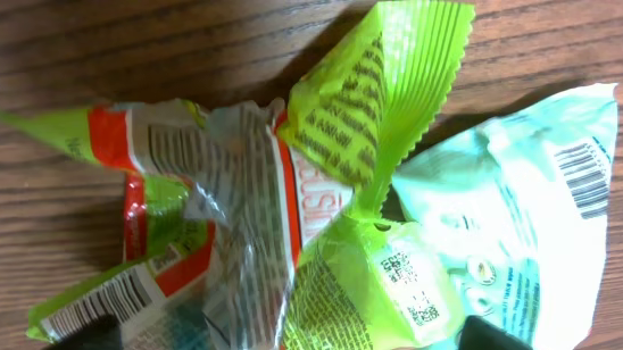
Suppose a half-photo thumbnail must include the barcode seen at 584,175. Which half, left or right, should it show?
Right.

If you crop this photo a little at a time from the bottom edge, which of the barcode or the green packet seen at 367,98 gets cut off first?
The barcode.

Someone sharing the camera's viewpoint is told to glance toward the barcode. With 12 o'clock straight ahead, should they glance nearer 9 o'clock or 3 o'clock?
3 o'clock.

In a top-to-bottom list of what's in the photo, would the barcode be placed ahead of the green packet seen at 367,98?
No.

